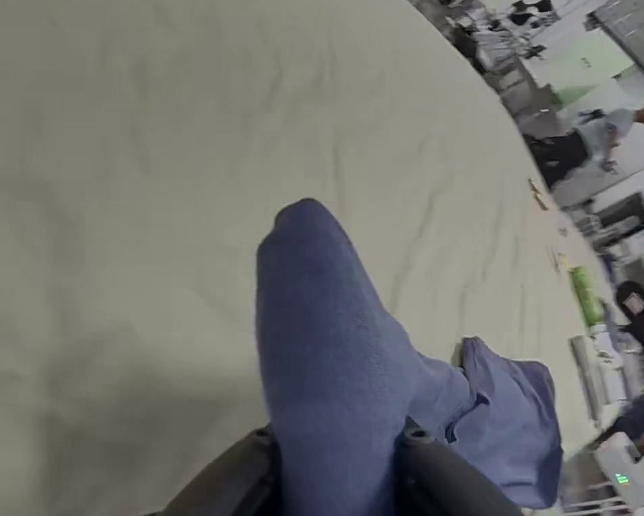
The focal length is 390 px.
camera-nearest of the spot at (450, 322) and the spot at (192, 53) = spot at (192, 53)
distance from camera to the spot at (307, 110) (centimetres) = 34.4
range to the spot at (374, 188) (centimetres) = 36.8
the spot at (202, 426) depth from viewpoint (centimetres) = 17.6
